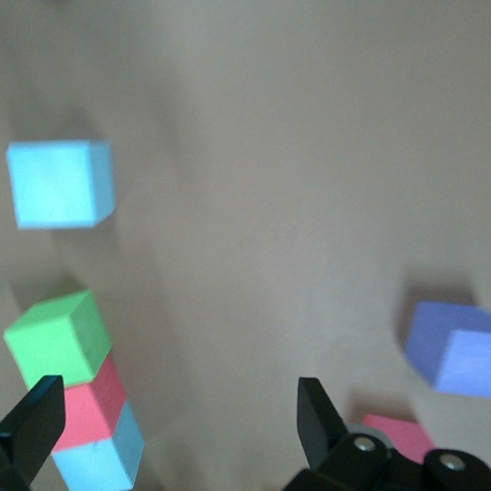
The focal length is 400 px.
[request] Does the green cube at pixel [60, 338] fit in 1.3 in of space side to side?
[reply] Nope.
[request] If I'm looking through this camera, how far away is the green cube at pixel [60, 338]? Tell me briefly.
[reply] Somewhere near 12.9 in.
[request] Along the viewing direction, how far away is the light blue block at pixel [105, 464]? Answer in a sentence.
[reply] It's about 14.2 in away.
